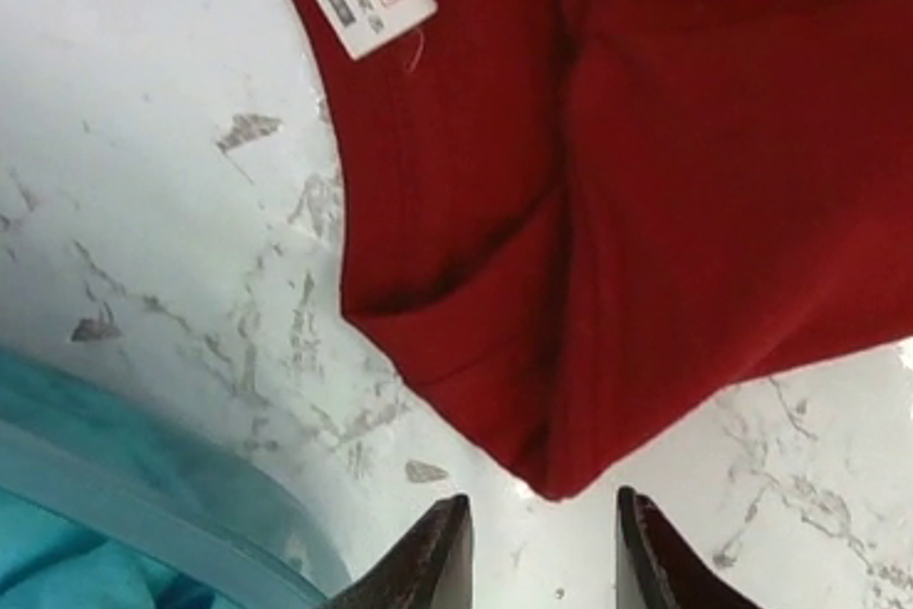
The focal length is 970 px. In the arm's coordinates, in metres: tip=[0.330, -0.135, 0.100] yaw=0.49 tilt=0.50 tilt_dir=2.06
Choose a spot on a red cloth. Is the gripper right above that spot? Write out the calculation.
Red cloth: at (778, 82)
Spot straight below the gripper: (541, 349)
Error right in the picture: about 0.045 m
Error up in the picture: about 0.059 m
Picture right, in the arm's axes = (cos(yaw), sin(yaw)) = (cos(0.49), sin(0.49)) = (0.882, 0.471)
Picture up, in the arm's axes = (-sin(yaw), cos(yaw)) = (-0.471, 0.882)
Move = error right * picture right + error up * picture up = 0.045 * (0.882, 0.471) + 0.059 * (-0.471, 0.882) = (0.012, 0.073) m
Goal = tip + move = (0.330, -0.135) + (0.012, 0.073) = (0.342, -0.062) m
Distance to move = sqrt(0.012^2 + 0.073^2) = 0.074 m
Lined up (within 0.02 m)? 0.074 >= 0.02, so no
